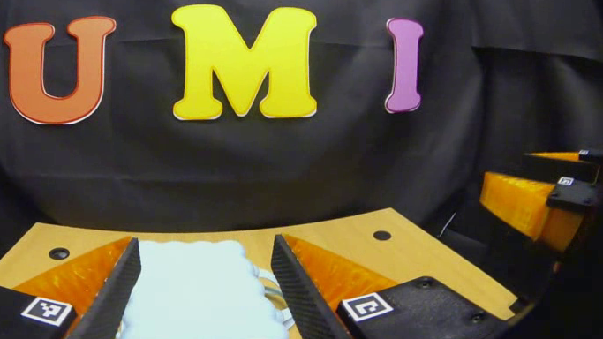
At what distance from the camera does point (246, 110) appear, in centimeters?
Answer:
62.0 cm.
So how far is point (128, 197) from point (246, 110), in centimeters?
Answer:
37.9 cm.
Can you estimate how far point (41, 138) is from point (218, 154), in centimeters?
Answer:
45.5 cm.
Depth estimate for point (128, 197), please. Report lengths in centimeters.
Answer:
59.4 cm.
How far are point (341, 184) and point (294, 148) from each other, in centimeters?
Answer:
20.0 cm.
Is distance camera to point (218, 154) smaller than 100 cm? Answer yes or no.
Answer:
Yes.
Ranking point (194, 74) and point (294, 148) by distance from the camera, which comes out farther?
Answer:
Point (294, 148).
